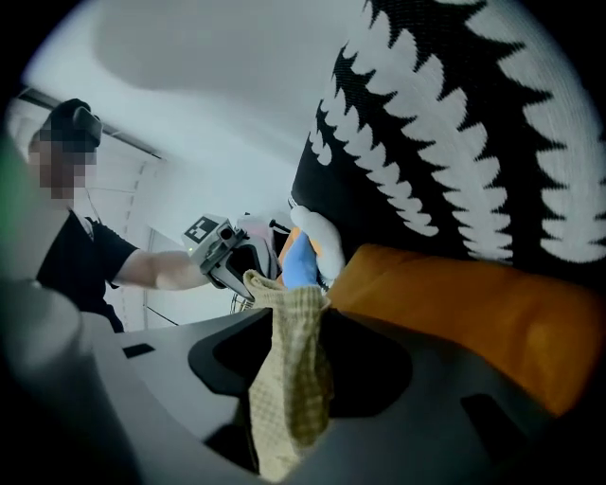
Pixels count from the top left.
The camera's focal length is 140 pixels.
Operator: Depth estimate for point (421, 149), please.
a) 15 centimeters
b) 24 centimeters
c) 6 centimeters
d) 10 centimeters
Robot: c
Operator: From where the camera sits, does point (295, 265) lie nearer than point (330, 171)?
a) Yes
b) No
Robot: b
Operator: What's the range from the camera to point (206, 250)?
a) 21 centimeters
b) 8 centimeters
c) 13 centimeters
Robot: a
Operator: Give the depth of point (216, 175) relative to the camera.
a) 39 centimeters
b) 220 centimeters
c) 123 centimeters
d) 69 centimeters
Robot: c
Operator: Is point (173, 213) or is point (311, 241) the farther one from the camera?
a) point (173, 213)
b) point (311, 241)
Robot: a
